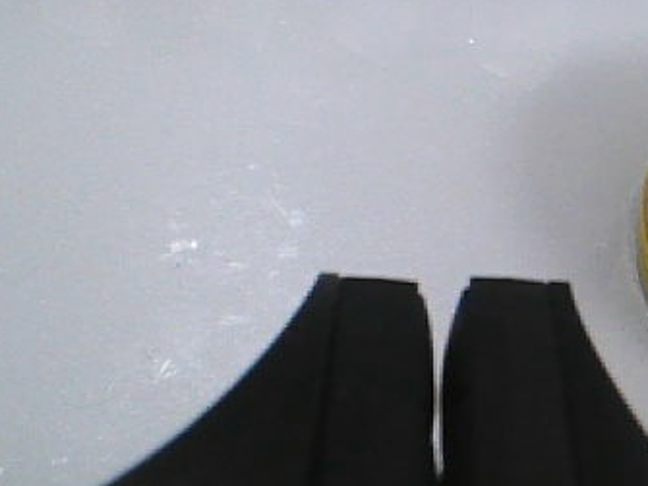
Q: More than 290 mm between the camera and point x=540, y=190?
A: yes
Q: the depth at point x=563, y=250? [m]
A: 0.42 m
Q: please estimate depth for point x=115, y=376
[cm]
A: 39 cm
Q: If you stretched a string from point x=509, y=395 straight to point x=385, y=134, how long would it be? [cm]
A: 39 cm
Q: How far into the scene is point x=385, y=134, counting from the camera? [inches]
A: 19 in
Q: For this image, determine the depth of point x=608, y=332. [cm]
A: 39 cm
